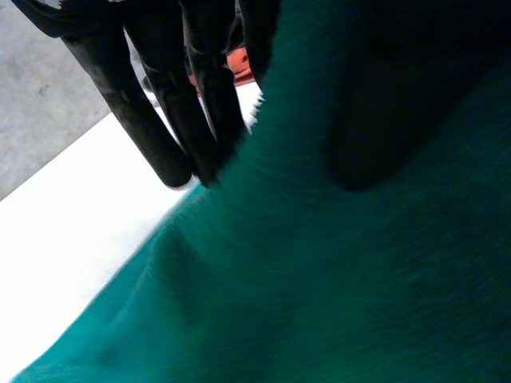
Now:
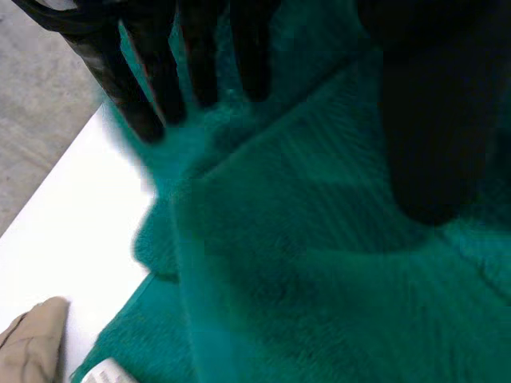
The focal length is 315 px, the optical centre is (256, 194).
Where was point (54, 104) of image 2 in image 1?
out of view
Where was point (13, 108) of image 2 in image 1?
out of view
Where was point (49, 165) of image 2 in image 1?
out of view
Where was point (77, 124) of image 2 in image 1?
out of view
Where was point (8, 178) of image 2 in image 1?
out of view
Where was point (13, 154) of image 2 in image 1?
out of view
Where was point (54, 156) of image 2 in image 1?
out of view
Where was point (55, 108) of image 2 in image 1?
out of view
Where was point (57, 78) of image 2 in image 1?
out of view
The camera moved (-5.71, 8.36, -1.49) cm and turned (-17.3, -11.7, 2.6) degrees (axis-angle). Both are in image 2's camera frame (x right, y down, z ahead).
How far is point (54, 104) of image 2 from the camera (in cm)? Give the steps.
Match in image 1: out of view, so can't triangulate
Estimated depth ≈ 49.6 cm
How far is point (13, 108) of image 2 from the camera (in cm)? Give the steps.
Match in image 1: out of view, so can't triangulate
Estimated depth ≈ 45.3 cm
